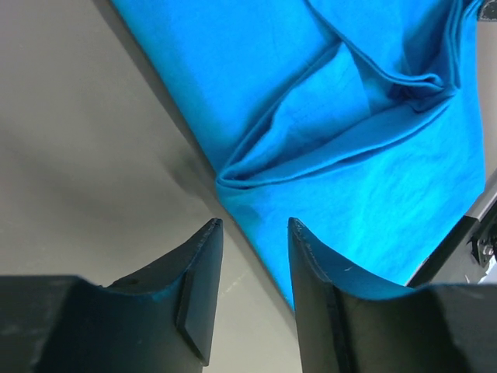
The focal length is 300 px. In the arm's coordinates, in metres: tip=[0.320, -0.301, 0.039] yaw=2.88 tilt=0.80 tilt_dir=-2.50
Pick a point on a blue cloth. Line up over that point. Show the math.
Blue cloth: pixel (330, 112)
Spot straight below the gripper: (244, 219)
Gap right in the image ≈ 0.049 m
Gap up in the image ≈ 0.053 m
Image right, in the arm's axes = (cos(yaw), sin(yaw)) = (cos(2.88), sin(2.88)) = (-0.966, 0.259)
Image up, in the arm's axes = (-sin(yaw), cos(yaw)) = (-0.259, -0.966)
Move = gap right × image right + gap up × image up = 0.049 × (-0.966, 0.259) + 0.053 × (-0.259, -0.966) = (-0.061, -0.039) m
New position = tip + move = (0.320, -0.301) + (-0.061, -0.039) = (0.259, -0.340) m
Distance to move = √((-0.061)² + (-0.039)²) = 0.072 m
Lined up to begin with (within 0.02 m)? 0.072 ≥ 0.02, so no
